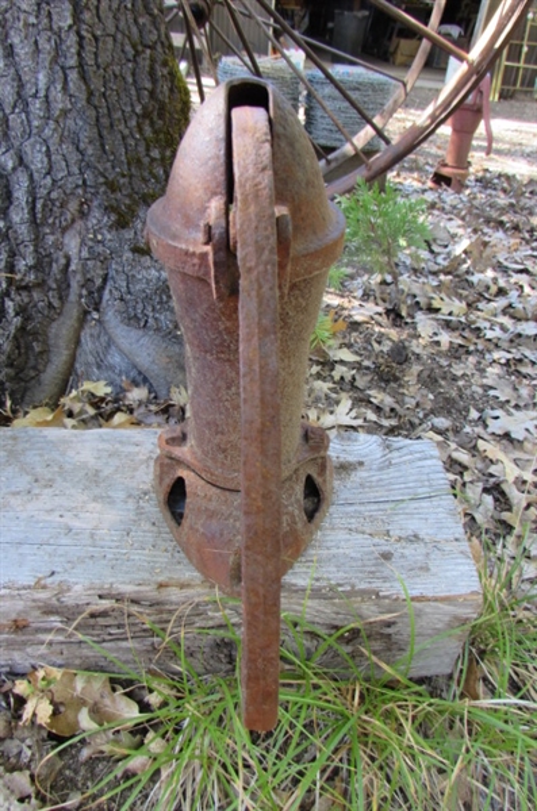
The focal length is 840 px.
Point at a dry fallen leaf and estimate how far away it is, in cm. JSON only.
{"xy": [72, 700], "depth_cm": 72.7}
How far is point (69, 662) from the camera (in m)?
0.75
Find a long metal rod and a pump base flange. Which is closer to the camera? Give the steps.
Long metal rod: at (259, 415), depth ≈ 47.5 cm
Pump base flange: at (222, 506), depth ≈ 68.9 cm
Depths: 47.5 < 68.9
Closer: long metal rod
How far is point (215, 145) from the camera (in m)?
0.55
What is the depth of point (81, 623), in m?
0.72
